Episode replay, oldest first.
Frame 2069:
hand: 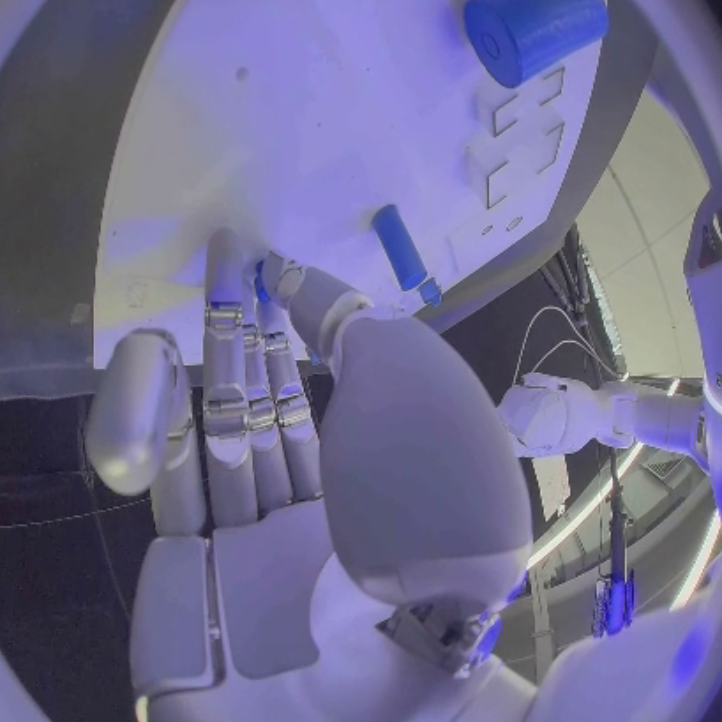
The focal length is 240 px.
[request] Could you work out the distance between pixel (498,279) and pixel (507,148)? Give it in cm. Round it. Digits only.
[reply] 43
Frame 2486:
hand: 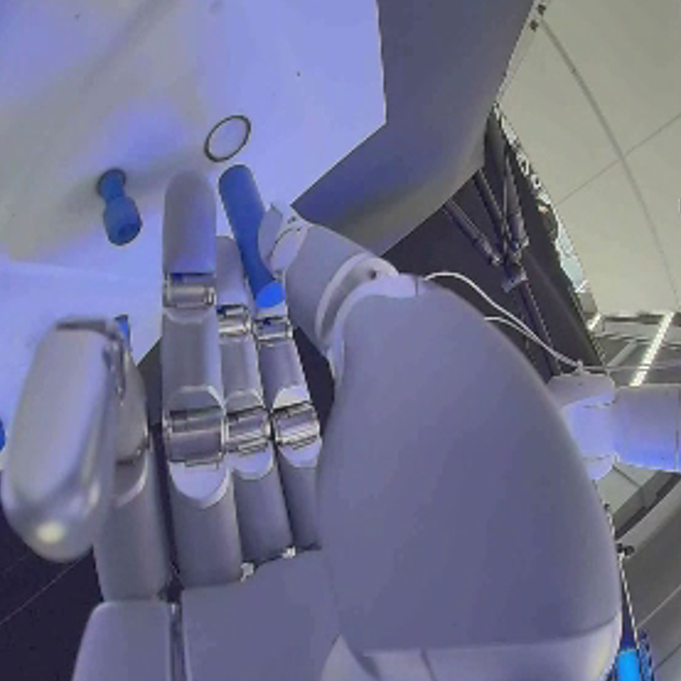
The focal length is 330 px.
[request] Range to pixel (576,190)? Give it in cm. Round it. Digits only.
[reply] 208
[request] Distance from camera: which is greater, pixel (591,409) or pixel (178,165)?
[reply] pixel (591,409)
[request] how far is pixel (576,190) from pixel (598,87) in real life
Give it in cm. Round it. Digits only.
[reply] 77
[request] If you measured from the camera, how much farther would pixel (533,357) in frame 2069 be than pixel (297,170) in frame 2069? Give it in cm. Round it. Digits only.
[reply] 57
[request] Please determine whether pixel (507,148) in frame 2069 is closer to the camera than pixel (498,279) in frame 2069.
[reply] yes
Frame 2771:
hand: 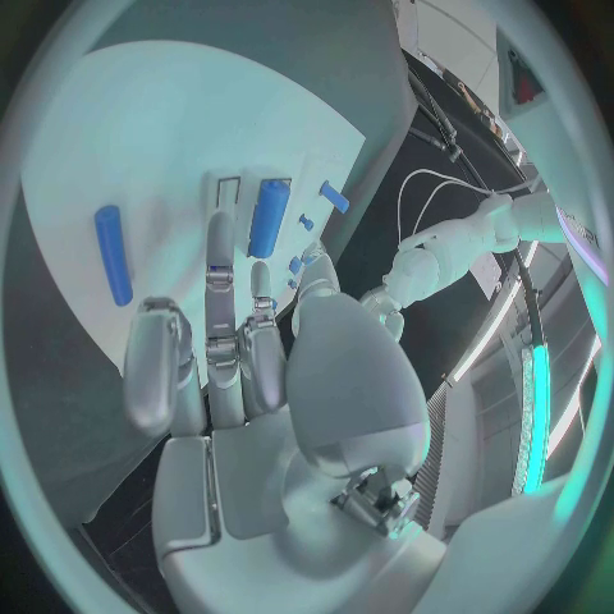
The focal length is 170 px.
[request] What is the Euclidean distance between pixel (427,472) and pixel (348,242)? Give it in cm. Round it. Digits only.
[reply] 168
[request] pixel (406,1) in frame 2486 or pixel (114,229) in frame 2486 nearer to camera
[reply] pixel (114,229) in frame 2486
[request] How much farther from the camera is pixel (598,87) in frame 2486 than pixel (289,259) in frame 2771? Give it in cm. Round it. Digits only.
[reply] 113
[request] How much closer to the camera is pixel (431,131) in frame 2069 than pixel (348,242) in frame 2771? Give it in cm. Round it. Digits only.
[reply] 65
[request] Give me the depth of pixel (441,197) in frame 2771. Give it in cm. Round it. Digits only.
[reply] 48
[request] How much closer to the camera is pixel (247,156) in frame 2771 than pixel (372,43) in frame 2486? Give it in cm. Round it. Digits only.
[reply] 3
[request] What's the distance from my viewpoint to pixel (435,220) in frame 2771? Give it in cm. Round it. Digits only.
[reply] 53
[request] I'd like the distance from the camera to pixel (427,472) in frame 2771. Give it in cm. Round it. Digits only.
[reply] 99
